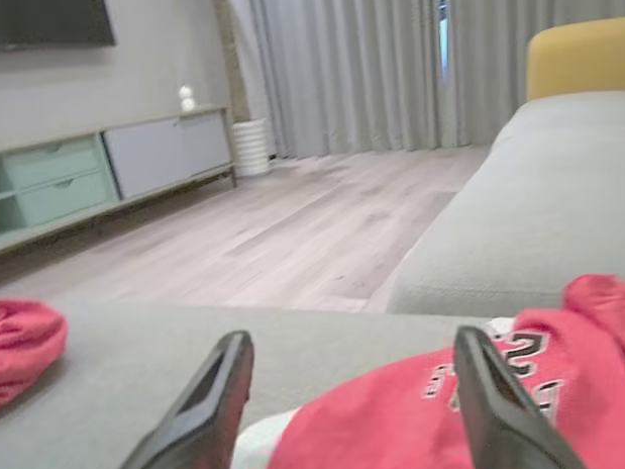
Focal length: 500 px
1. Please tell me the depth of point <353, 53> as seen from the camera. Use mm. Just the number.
3729
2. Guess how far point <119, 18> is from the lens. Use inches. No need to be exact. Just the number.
115
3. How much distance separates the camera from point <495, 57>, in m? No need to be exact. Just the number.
3.33
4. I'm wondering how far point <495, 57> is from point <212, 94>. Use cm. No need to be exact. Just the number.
188
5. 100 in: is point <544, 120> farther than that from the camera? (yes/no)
No
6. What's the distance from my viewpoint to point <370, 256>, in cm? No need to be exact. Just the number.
168
